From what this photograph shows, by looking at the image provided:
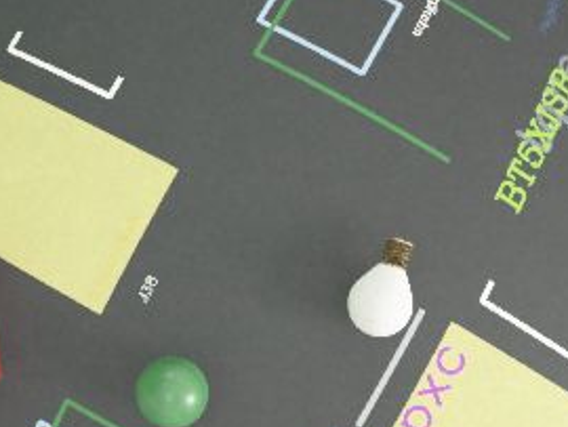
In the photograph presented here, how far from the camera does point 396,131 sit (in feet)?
1.247

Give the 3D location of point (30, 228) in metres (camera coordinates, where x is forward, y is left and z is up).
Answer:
(0.360, 0.161, -0.006)

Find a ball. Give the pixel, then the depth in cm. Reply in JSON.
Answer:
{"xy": [171, 392], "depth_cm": 31.3}

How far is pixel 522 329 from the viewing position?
0.371 m

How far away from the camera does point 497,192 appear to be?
1.246 ft

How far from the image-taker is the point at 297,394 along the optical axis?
35.8 centimetres

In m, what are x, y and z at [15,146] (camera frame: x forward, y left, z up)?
(0.366, 0.174, 0.049)

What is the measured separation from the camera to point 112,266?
0.361m

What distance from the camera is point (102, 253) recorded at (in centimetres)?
36.1

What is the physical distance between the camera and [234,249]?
0.366m

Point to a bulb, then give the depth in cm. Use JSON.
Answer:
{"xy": [383, 293], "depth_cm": 33.1}

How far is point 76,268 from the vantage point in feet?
1.179
